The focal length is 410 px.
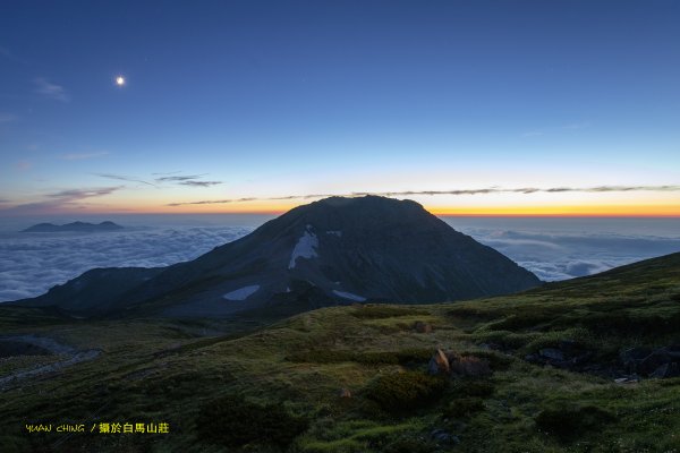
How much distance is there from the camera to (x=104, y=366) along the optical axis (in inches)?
1706

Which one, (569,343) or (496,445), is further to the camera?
(569,343)

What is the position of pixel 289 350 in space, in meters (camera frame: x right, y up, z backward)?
(-5.03, -12.39, -40.56)

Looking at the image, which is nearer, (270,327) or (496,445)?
(496,445)

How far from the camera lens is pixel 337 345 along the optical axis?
41969 millimetres

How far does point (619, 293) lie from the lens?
57.8 meters

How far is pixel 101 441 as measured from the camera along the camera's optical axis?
22891 mm

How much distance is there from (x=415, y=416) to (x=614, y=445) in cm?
941

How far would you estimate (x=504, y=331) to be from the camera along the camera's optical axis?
1606 inches

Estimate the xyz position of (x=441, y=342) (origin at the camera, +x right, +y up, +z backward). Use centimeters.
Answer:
(1016, -1164, -4072)

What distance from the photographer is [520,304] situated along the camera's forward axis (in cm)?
6425

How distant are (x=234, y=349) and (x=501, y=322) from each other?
94.7 ft

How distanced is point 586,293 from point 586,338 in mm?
41544

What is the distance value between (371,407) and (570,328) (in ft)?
75.9

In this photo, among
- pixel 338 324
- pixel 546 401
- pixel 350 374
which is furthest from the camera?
pixel 338 324

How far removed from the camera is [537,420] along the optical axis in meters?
17.3

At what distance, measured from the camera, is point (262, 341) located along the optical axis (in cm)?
4369

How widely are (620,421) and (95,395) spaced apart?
32181mm

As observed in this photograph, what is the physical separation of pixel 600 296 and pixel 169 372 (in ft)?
192

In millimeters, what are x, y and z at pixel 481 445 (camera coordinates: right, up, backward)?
(5690, -8844, -16391)

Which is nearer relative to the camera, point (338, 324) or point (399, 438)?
point (399, 438)

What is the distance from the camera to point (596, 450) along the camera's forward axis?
14250 mm

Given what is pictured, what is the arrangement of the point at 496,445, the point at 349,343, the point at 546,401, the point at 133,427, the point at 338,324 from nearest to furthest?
1. the point at 496,445
2. the point at 546,401
3. the point at 133,427
4. the point at 349,343
5. the point at 338,324
